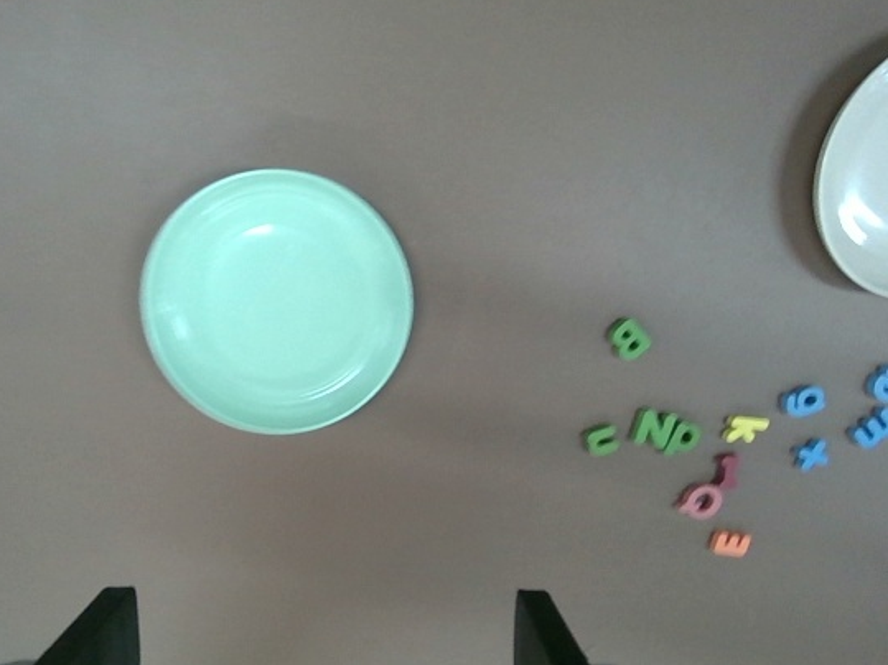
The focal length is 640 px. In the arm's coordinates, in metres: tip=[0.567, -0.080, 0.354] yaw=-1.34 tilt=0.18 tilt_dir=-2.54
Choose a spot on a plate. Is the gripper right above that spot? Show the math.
Plate: at (279, 285)
Going straight down, the gripper lands at: (323, 348)
Gap right in the image ≈ -0.032 m
Gap up in the image ≈ 0.051 m
Image right, in the arm's axes = (cos(yaw), sin(yaw)) = (cos(-1.34), sin(-1.34)) = (0.229, -0.973)
Image up, in the arm's axes = (-sin(yaw), cos(yaw)) = (0.973, 0.229)
Move = gap right × image right + gap up × image up = -0.032 × (0.229, -0.973) + 0.051 × (0.973, 0.229) = (0.042, 0.043) m
Goal = tip + move = (0.567, -0.080) + (0.042, 0.043) = (0.609, -0.037) m
Length of the move = √(0.042² + 0.043²) = 0.060 m
Lined up (within 0.02 m)? 0.060 ≥ 0.02, so no
